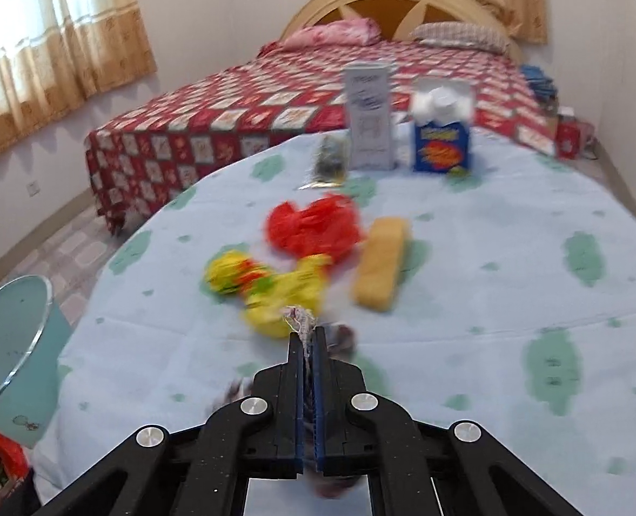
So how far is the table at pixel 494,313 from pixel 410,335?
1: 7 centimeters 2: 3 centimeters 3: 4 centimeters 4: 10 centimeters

1

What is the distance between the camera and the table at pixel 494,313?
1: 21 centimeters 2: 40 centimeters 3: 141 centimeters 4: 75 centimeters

1

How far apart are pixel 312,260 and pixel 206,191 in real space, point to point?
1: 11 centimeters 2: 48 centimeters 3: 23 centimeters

3

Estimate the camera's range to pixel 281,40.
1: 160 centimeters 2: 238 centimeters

2

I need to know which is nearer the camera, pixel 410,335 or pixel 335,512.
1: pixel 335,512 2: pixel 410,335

1

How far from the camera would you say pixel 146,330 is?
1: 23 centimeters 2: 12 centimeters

1

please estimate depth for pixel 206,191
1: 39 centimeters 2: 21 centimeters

1

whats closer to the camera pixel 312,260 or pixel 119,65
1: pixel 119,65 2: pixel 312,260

2

